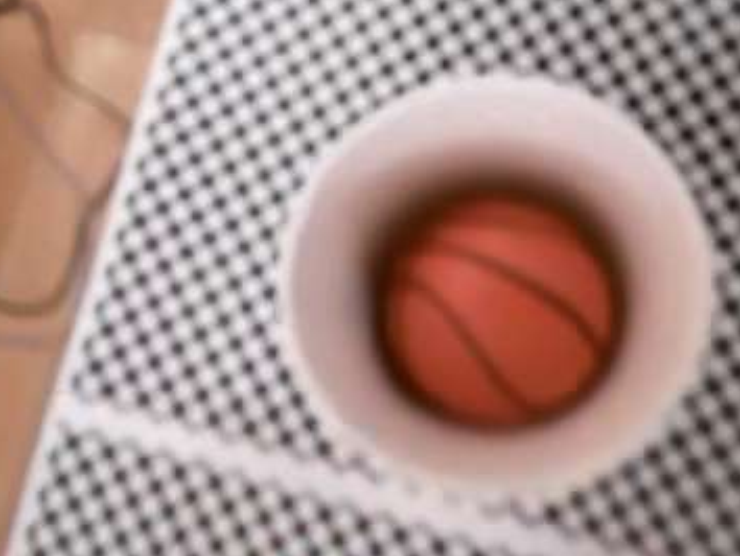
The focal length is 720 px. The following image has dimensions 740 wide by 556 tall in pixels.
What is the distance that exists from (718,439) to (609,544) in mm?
50

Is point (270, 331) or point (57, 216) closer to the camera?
point (270, 331)

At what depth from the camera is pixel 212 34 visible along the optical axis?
27.2cm

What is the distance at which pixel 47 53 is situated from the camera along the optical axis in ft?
3.025

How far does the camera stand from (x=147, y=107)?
0.276m

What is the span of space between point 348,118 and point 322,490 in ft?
0.430

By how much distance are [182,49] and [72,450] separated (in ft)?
0.495

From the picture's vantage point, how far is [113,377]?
27.4cm

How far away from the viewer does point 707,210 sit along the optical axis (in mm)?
239

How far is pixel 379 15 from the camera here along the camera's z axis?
0.261 meters

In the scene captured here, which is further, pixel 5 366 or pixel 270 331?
pixel 5 366

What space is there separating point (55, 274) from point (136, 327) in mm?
691

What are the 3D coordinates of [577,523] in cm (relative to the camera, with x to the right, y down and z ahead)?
(6.9, 8.1, 24.1)

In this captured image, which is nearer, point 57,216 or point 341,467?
point 341,467

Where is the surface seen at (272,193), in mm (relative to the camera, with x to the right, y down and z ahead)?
(-35, -31, 267)

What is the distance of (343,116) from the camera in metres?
0.262

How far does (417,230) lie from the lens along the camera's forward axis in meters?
0.217

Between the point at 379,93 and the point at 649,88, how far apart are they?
0.314 feet

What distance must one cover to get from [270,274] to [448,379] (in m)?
0.083

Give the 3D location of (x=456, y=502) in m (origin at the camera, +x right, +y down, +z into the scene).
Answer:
(0.029, 0.076, 0.248)

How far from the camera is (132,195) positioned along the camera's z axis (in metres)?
0.277
